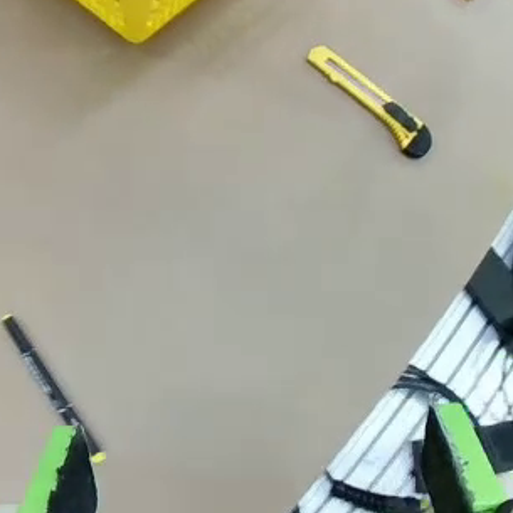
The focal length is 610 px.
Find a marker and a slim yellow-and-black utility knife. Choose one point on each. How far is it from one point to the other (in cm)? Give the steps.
Marker: at (29, 354), depth ≈ 45.0 cm
Slim yellow-and-black utility knife: at (409, 132), depth ≈ 54.1 cm
Difference across the image ≈ 37.5 cm
Depth difference = 54.1 - 45.0 = 9.1 cm
Straight-line distance = sqrt(difference across the image^2 + depth difference^2) = sqrt(37.5^2 + 9.1^2) = 38.6 cm
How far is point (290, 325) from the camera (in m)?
0.49
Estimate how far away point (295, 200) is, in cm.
51.9
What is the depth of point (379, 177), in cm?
53.6
